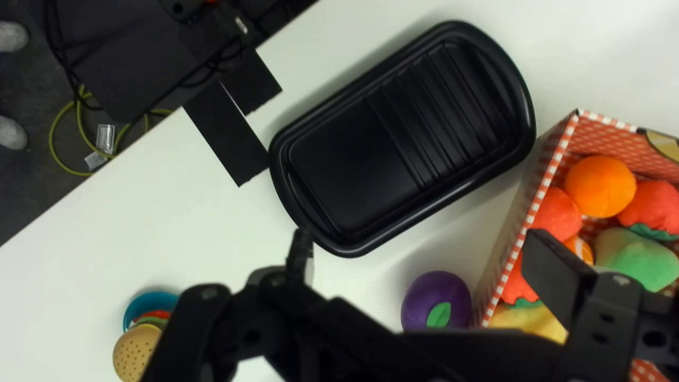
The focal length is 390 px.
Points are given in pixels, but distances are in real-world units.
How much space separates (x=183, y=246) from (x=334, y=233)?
180mm

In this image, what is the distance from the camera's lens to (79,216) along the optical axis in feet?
1.511

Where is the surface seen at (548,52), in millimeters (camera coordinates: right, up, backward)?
(206, 139, -387)

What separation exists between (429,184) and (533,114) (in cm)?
12.0

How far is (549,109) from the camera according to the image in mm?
395

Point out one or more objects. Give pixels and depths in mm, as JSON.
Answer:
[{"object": "black pan", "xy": [366, 137], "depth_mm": 411}, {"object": "purple toy", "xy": [437, 300], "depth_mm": 374}, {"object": "orange plush", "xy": [600, 185], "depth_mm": 342}]

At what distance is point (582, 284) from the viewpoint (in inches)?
4.82

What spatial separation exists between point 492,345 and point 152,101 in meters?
0.496

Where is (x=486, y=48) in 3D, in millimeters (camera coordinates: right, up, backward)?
(136, 134, -363)

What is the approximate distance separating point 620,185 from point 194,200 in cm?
42.3

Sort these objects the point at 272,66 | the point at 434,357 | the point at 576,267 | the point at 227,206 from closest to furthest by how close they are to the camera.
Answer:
1. the point at 434,357
2. the point at 576,267
3. the point at 272,66
4. the point at 227,206

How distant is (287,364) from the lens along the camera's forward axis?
0.362ft

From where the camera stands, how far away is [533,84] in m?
0.393

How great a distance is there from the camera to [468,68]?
388 millimetres

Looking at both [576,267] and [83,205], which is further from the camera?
[83,205]

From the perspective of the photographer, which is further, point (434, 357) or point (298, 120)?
point (298, 120)

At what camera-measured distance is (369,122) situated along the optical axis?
0.408 metres

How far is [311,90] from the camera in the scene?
413 mm
